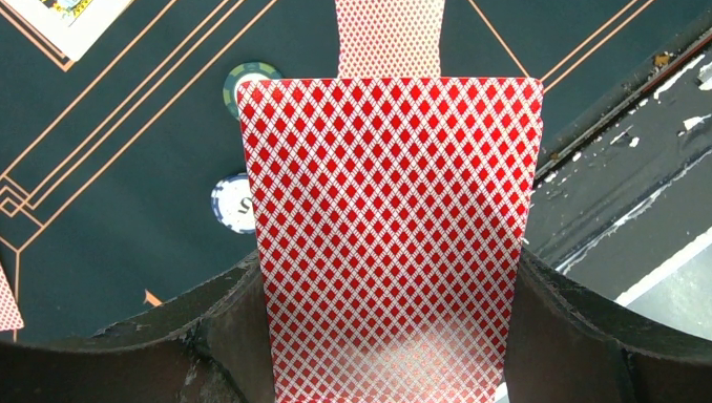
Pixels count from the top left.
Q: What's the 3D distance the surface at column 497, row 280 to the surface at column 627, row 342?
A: Best guess: 4.5 cm.
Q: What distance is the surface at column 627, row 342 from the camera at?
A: The depth is 6.7 cm.
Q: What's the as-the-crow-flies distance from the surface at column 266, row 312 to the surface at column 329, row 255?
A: It comes to 2.0 cm.
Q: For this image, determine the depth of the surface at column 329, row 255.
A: The surface at column 329, row 255 sits about 10.8 cm away.
